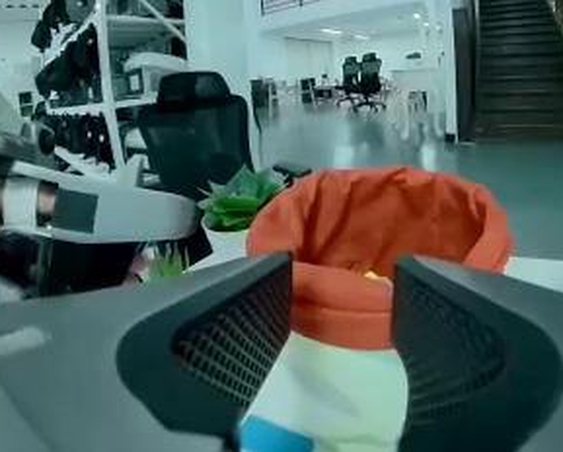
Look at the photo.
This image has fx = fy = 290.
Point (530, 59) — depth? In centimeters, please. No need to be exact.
Roughly 205 centimeters
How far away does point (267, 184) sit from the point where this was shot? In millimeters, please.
Roughly 455 millimeters
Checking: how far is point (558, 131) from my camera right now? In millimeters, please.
Roughly 1769 millimeters
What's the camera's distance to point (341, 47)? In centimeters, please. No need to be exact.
Roughly 464 centimeters
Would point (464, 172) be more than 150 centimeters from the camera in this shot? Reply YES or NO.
YES
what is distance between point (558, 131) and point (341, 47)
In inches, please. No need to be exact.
Roughly 161 inches
